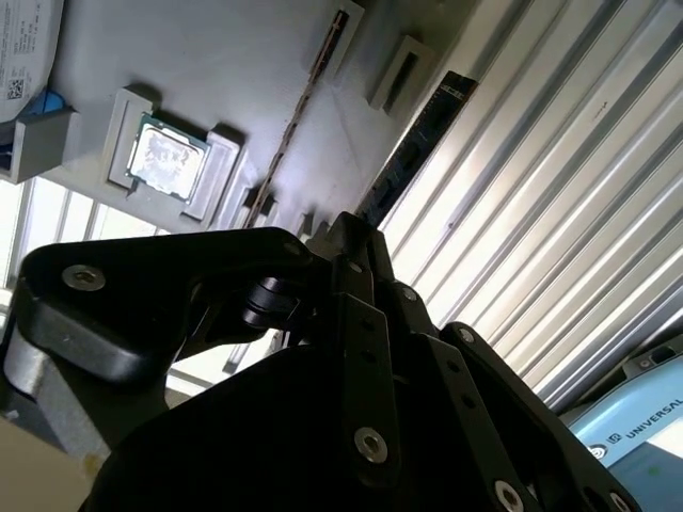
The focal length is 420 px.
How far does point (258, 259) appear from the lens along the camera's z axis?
0.335ft

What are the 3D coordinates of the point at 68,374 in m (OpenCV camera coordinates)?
(-0.044, 0.019, 0.067)

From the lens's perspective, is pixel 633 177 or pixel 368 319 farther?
pixel 633 177

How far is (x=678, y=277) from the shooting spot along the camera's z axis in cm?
27.6

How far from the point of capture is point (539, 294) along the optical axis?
0.929 ft

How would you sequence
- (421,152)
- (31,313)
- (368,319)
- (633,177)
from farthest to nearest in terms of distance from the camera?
(633,177) > (421,152) > (368,319) > (31,313)

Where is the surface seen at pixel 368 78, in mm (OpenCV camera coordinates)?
(14, -89, 210)

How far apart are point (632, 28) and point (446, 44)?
0.302 feet

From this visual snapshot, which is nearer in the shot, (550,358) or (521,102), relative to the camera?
(521,102)

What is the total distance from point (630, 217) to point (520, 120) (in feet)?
0.320

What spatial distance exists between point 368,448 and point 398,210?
202 mm

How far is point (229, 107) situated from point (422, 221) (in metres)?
0.127

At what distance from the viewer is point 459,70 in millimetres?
217

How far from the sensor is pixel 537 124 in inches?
9.05

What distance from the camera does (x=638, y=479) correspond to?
32.2cm

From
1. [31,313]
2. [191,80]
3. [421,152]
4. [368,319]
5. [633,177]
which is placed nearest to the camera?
[31,313]

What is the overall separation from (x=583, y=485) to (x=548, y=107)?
0.206m

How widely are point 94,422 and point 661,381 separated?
33.1cm

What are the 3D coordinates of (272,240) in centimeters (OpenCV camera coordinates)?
(-1.8, -0.4, 11.1)

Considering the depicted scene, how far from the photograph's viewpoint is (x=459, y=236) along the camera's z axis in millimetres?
263

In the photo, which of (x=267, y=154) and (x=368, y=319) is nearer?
(x=368, y=319)

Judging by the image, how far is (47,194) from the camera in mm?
249

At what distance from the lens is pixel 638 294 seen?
0.283m
